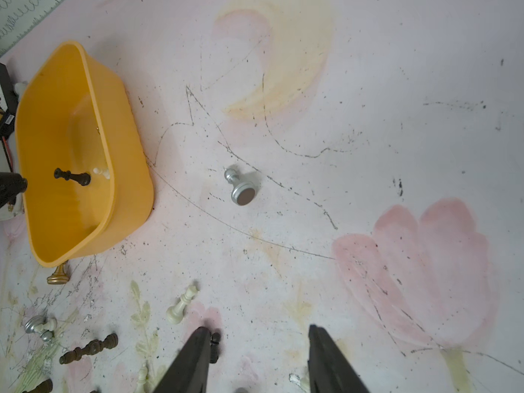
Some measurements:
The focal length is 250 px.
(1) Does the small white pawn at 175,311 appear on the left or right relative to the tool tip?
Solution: left
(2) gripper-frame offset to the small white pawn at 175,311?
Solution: 8.6 centimetres left, then 12.9 centimetres down, then 12.5 centimetres forward
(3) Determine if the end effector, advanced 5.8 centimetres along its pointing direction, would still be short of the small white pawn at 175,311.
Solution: yes
